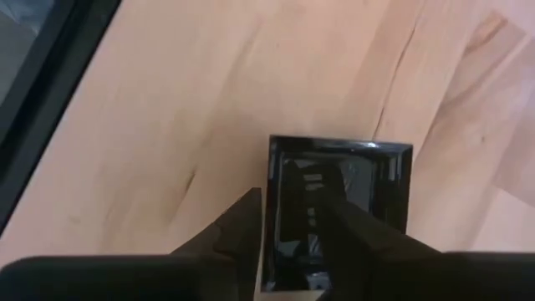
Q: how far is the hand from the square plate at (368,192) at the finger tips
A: My estimate: 32 mm.
